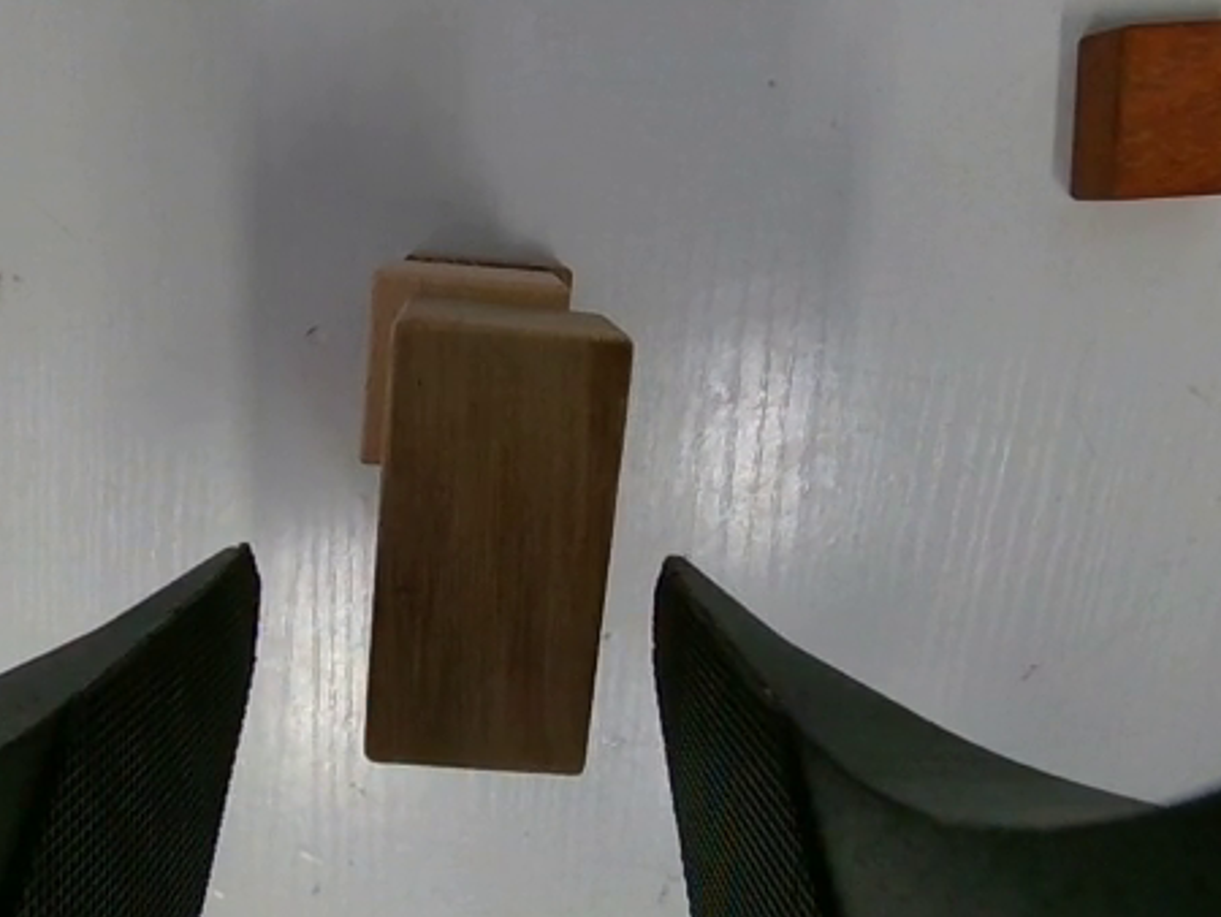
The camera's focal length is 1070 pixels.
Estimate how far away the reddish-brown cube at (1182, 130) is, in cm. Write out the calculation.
Physical span ≈ 2.9 cm
Edges: (1177, 22), (1186, 193)
Span in pixels = sqrt((1186 - 1177)^2 + (193 - 22)^2) = 171 px
Distance = focal length * physical span / span in pixels = 1070 * 2.9 / 171 = 18.1 cm
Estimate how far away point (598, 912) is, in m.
0.233
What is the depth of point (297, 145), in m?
0.193
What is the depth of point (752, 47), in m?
0.191
